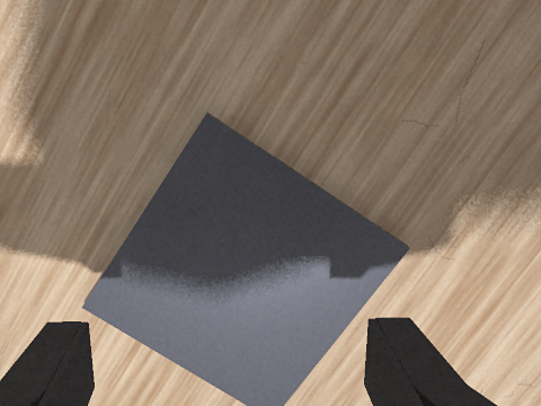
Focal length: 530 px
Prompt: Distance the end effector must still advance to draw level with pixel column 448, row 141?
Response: around 5.2 centimetres

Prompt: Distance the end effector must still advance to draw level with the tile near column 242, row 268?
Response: around 4.9 centimetres

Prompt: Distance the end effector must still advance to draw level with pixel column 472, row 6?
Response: around 5.3 centimetres

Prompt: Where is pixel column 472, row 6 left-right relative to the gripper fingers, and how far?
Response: 7.0 centimetres to the right

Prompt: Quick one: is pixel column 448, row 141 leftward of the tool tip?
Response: no

